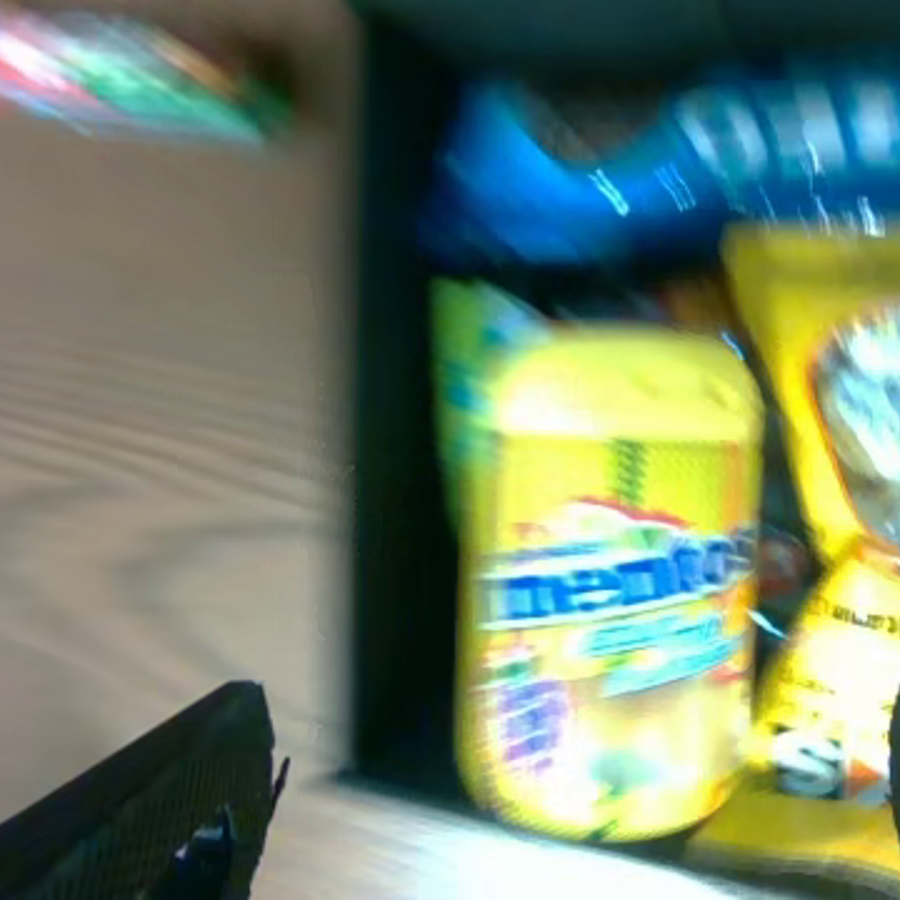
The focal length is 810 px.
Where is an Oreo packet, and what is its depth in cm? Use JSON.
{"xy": [596, 173], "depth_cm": 18.9}
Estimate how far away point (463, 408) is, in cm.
20.6
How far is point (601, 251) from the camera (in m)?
0.202
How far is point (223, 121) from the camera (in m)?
0.255
